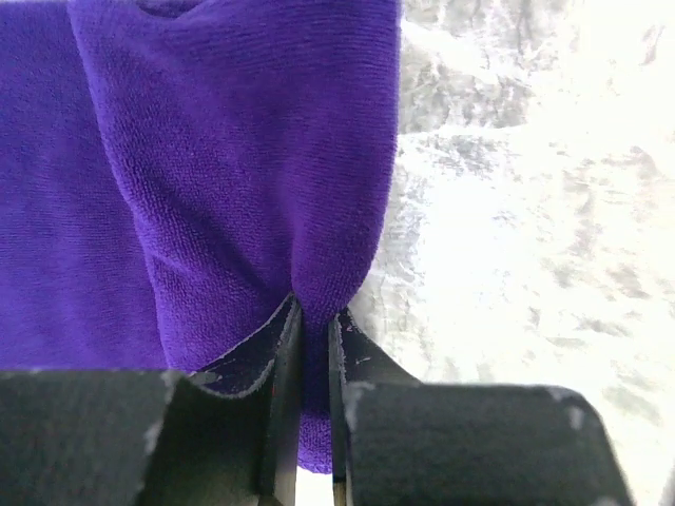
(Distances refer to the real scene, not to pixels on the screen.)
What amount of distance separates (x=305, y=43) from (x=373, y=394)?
4.37 inches

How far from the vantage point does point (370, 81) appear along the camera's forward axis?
12.0 cm

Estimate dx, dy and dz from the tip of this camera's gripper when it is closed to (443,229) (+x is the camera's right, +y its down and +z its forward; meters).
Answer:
(0.046, -0.028, 0.005)

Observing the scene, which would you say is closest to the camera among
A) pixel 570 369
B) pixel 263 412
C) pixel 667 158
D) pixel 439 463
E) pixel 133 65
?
pixel 439 463

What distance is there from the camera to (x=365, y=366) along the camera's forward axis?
0.276ft

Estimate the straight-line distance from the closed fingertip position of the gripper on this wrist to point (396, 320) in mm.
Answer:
36

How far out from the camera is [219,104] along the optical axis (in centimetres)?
12.3

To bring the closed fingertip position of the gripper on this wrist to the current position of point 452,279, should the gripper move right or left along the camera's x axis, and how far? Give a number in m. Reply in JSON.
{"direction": "right", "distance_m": 0.051}

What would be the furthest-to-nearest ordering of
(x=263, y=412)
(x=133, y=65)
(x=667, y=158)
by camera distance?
1. (x=667, y=158)
2. (x=133, y=65)
3. (x=263, y=412)

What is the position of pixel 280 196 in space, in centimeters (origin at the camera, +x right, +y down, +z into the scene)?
(-1.8, -1.9, 13.0)

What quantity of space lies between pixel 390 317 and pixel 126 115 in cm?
11.7

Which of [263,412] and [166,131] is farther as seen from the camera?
[166,131]

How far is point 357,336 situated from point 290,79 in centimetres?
7.6

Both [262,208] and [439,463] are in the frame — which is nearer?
[439,463]

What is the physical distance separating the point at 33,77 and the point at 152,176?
0.065m

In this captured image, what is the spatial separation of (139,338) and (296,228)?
9.2cm

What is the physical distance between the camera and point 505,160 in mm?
146

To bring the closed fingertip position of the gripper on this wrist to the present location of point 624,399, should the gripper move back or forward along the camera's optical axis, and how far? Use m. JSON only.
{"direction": "forward", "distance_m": 0.024}

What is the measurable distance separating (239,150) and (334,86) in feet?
0.113

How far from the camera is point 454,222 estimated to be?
0.504 ft

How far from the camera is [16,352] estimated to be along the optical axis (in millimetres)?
176

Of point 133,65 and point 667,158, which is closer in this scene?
point 133,65

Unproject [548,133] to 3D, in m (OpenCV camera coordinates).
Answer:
(0.074, -0.043, 0.142)

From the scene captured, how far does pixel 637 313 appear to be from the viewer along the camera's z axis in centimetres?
16.1

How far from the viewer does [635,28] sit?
131 millimetres

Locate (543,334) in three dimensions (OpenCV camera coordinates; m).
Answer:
(0.084, 0.032, 0.166)

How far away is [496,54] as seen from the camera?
0.136m
